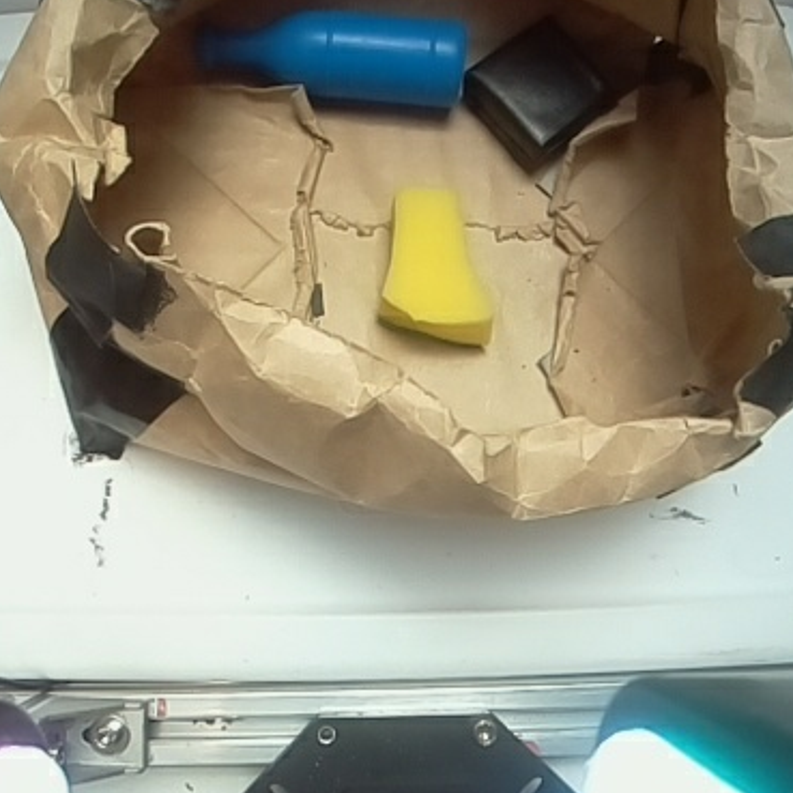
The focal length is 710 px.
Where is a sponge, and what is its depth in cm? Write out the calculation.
Location: (435, 269)
Edges: (432, 339), (453, 194)
Size in the image = sqrt((453 - 432)^2 + (339 - 194)^2) = 147 px
True size: about 6.0 cm
Depth = focal length * true size / size in the image = 710 * 6.0 / 147 = 29.0 cm
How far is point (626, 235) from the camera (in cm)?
29.0
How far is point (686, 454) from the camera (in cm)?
18.6
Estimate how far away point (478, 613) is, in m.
0.28
